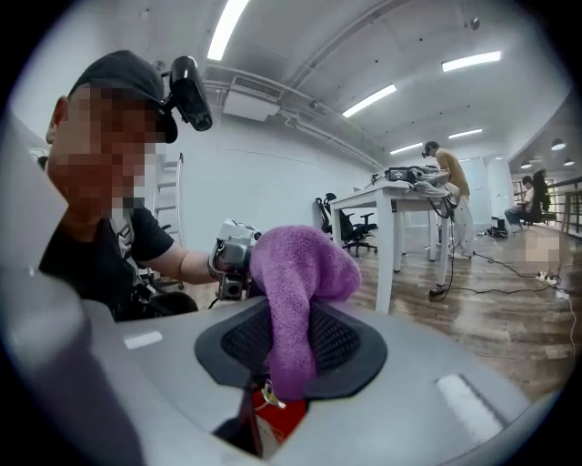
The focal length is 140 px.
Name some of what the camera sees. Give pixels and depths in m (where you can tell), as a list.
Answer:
- desk [399,197]: 0.566 m
- person [452,167]

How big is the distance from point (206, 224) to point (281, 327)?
7.838ft

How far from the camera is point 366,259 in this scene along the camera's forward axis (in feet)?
5.785

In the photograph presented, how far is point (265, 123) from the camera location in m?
2.529

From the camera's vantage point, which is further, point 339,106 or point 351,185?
point 351,185

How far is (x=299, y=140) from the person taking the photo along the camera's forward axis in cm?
303.3

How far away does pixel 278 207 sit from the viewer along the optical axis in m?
2.731

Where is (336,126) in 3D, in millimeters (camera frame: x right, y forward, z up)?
(1219, 3327, 3025)

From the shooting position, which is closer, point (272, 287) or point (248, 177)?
point (272, 287)

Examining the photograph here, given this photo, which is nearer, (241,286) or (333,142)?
(241,286)

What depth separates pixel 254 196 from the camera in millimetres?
2456

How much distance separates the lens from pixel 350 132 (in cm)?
359.8

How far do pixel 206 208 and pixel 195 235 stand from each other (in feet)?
1.521

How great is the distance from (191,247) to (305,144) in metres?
3.318

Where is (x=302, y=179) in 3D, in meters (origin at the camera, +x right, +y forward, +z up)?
(0.176, 3.052, 1.172)

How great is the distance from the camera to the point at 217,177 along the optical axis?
2.087 metres

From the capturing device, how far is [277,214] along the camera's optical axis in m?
2.715

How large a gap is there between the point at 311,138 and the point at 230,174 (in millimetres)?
2372
